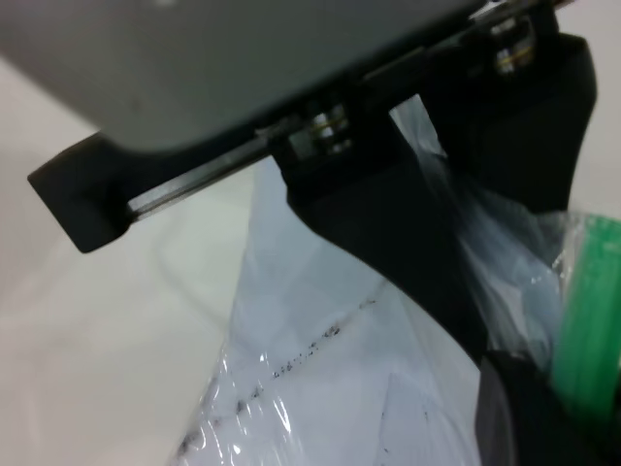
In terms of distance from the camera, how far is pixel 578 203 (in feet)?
1.020

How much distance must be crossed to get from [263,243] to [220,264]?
0.098ft

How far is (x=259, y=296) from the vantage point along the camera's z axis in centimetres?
32.8

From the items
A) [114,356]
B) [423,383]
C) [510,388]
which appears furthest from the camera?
[114,356]

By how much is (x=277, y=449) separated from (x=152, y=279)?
0.126 metres

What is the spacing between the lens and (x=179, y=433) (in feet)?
1.056

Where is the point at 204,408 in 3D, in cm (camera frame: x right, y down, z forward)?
(-5.4, 9.1, 31.6)

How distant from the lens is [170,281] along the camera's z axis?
0.353 meters

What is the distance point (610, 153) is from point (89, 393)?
12.47 inches

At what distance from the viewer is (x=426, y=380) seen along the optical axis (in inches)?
11.43

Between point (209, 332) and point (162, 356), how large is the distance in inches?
1.20

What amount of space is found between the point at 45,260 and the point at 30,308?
31 mm

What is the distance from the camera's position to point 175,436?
1.059 ft

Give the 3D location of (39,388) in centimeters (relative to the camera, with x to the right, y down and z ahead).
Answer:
(-15.7, 8.9, 35.1)

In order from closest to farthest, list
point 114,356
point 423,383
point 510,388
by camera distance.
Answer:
point 510,388 → point 423,383 → point 114,356

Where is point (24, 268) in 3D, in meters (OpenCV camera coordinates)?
(-0.179, 0.019, 0.379)

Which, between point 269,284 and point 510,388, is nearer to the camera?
point 510,388

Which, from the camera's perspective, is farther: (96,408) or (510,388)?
(96,408)

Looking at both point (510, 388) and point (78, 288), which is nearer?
point (510, 388)

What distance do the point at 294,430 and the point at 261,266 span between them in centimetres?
9.0

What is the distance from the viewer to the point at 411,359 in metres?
0.295

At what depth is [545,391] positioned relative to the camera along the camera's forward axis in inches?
4.30

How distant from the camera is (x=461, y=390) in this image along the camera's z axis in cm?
28.8
